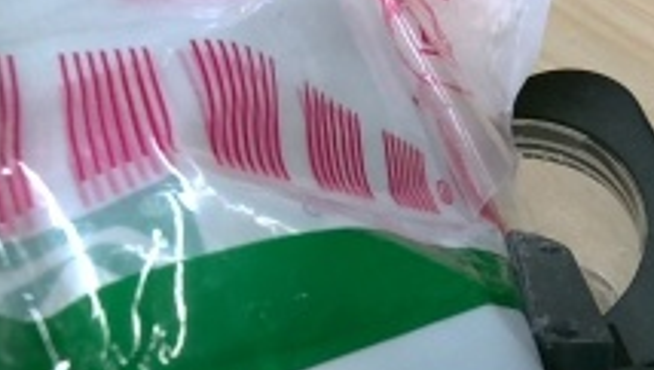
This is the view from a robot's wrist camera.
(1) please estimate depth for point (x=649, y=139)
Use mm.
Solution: About 126 mm
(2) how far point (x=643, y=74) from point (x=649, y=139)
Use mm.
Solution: About 132 mm
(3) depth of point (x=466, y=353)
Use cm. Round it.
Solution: About 7 cm
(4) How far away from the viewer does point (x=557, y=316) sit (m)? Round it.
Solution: About 0.08 m
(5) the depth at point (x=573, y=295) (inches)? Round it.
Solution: About 3 in
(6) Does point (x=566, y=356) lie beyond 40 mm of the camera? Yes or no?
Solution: Yes
